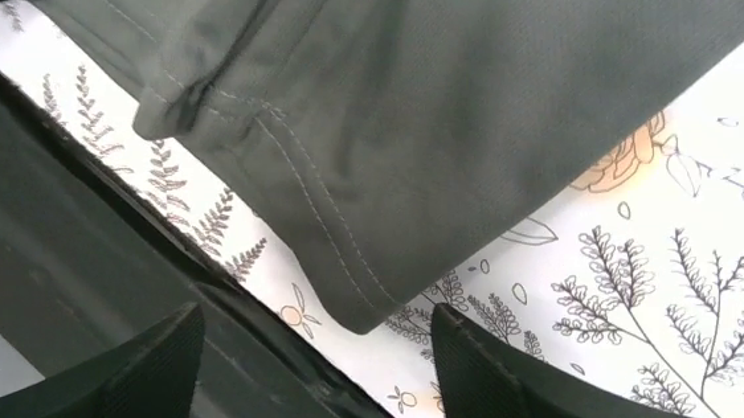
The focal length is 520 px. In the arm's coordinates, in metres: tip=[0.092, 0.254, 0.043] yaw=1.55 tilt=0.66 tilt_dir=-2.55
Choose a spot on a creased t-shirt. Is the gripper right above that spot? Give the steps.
Creased t-shirt: at (395, 87)
Spot straight below the gripper: (346, 285)
Error right in the picture ≈ 0.012 m
Error up in the picture ≈ 0.061 m
Picture right, in the arm's axes = (cos(yaw), sin(yaw)) = (cos(1.55), sin(1.55)) = (0.021, 1.000)
Picture up, in the arm's axes = (-sin(yaw), cos(yaw)) = (-1.000, 0.021)
Move = error right × picture right + error up × picture up = 0.012 × (0.021, 1.000) + 0.061 × (-1.000, 0.021) = (-0.061, 0.013) m
New position = tip + move = (0.092, 0.254) + (-0.061, 0.013) = (0.031, 0.267) m
Length of the move = √((-0.061)² + 0.013²) = 0.062 m
Lined up (within 0.02 m)? 0.062 ≥ 0.02, so no
